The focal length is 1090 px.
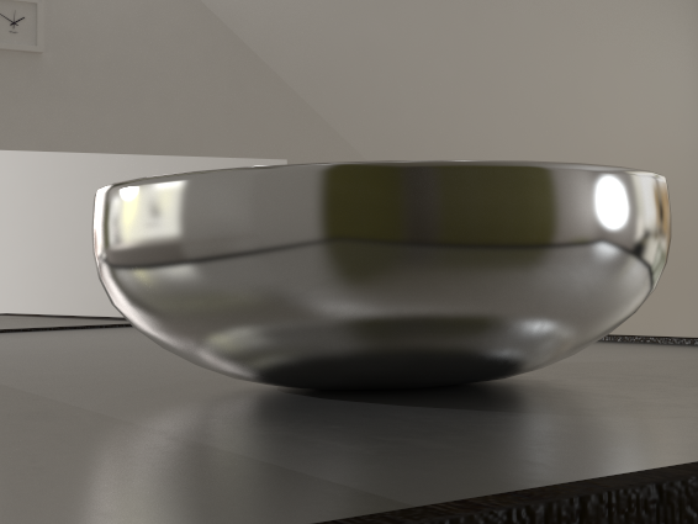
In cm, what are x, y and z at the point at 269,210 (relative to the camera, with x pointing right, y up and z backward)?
(-3, 2, -46)

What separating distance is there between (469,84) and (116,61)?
1.46 metres

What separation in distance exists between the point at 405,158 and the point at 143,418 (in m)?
3.85

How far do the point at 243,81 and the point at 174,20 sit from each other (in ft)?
1.06

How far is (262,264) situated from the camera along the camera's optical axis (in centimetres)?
47

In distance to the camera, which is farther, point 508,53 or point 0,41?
point 508,53

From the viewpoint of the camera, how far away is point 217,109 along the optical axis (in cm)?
392

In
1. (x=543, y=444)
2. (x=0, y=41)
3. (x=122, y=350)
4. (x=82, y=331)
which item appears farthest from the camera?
(x=0, y=41)

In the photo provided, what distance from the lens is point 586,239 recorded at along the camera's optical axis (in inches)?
18.9

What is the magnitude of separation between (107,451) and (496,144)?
4215 mm

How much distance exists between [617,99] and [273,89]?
1698mm

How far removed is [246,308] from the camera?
48cm

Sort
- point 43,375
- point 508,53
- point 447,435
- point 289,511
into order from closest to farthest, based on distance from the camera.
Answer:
point 289,511, point 447,435, point 43,375, point 508,53

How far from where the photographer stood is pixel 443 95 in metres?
4.39

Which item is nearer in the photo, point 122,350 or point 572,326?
point 572,326

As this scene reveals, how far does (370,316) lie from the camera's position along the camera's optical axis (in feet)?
1.54

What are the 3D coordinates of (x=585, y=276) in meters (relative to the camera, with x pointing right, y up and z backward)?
(0.11, -0.01, -0.49)

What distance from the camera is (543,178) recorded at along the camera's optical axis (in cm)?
47

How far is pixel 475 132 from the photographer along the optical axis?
4454 mm

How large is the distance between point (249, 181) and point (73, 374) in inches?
13.1

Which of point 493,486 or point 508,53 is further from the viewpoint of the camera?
point 508,53

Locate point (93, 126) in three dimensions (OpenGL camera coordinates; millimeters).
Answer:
(-850, 455, -3713)

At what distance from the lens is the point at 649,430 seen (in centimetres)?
38
